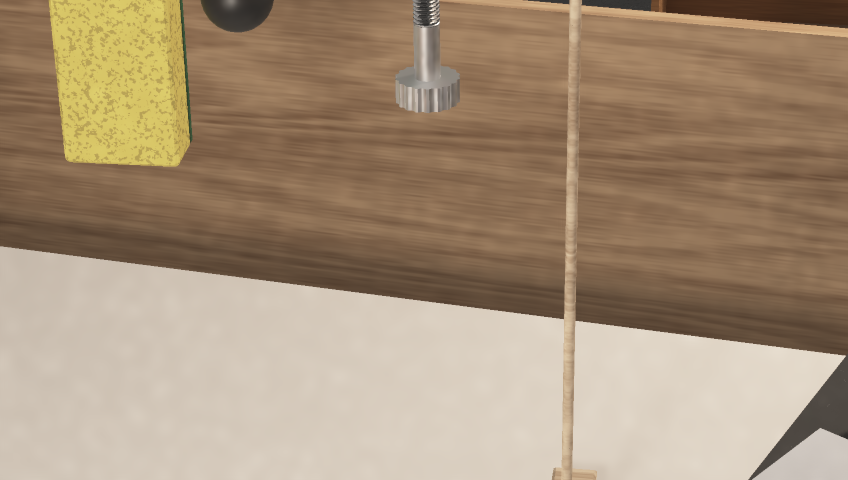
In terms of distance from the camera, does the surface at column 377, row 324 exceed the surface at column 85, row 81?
Yes
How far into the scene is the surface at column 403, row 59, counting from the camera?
1.75 meters
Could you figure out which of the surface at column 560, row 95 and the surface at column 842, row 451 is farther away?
The surface at column 560, row 95
